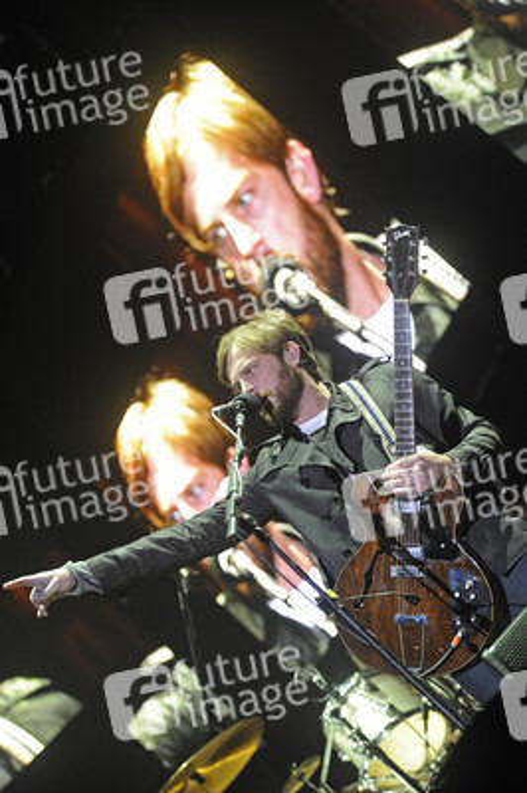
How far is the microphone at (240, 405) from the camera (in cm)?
685.0
